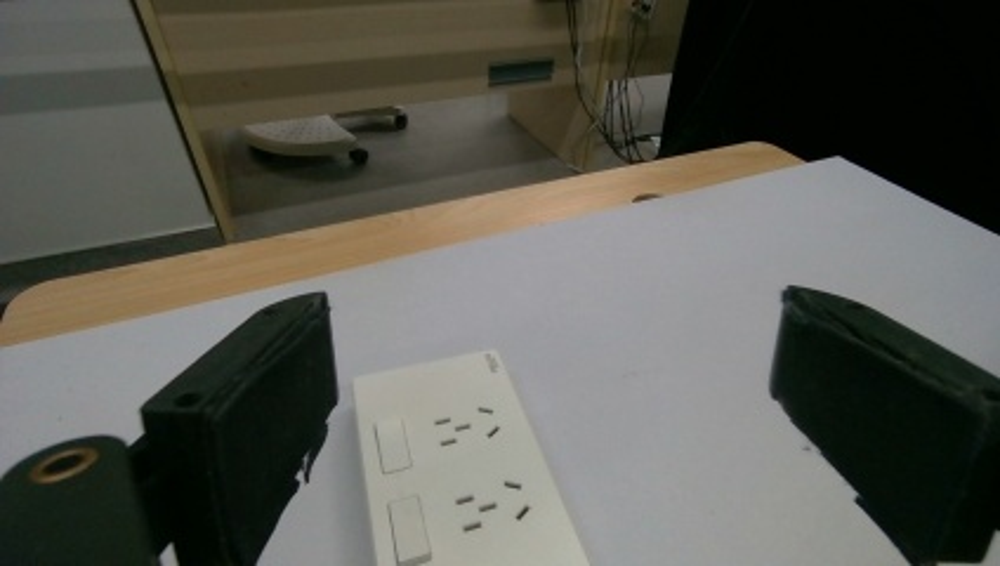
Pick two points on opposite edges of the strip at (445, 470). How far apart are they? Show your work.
Real size ≈ 8.5 cm
Edge pixels: (366, 482), (544, 457)
Size in pixels = √((544 - 366)² + (482 - 457)²) = 180 px
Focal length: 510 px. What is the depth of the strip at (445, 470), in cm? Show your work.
Depth = focal length · real size / size in pixels = 510 · 8.5 / 180 = 24.1 cm
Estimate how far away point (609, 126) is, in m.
1.780
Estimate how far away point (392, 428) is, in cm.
25.8
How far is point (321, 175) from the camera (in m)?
1.747
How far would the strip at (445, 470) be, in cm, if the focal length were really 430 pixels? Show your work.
Depth = focal length · real size / size in pixels = 430 · 8.5 / 180 = 20.3 cm
